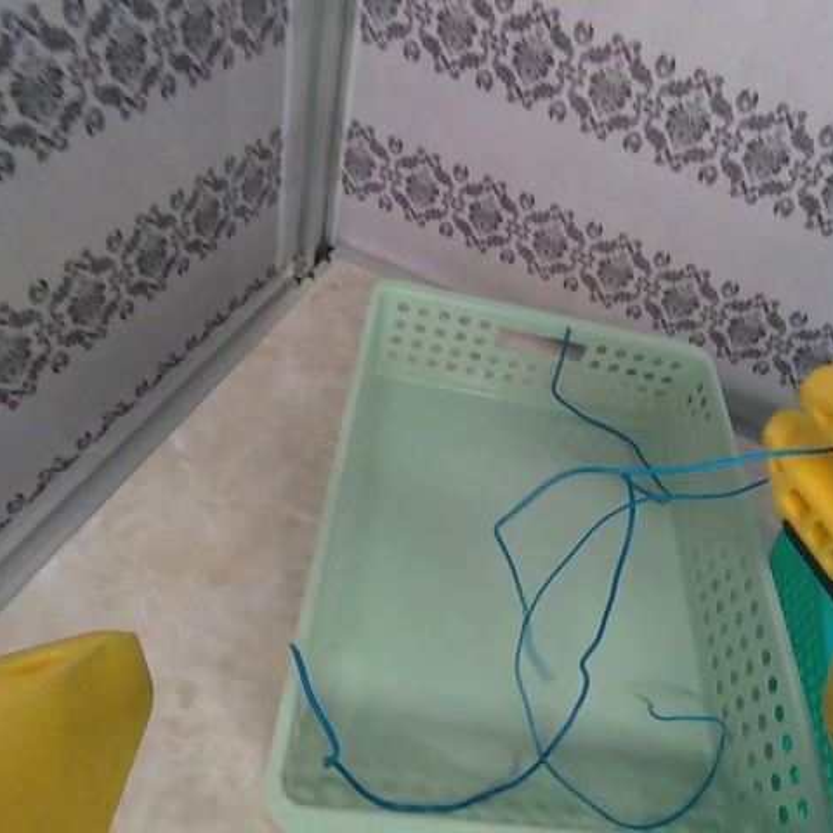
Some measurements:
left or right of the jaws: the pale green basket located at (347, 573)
Left.
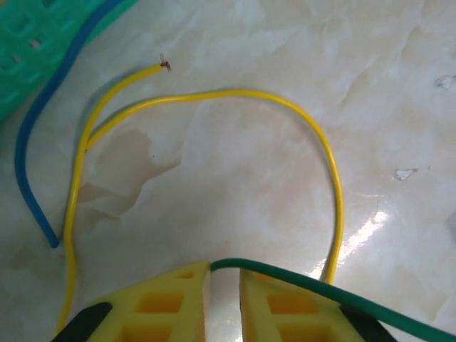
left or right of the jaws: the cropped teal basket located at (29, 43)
Left.
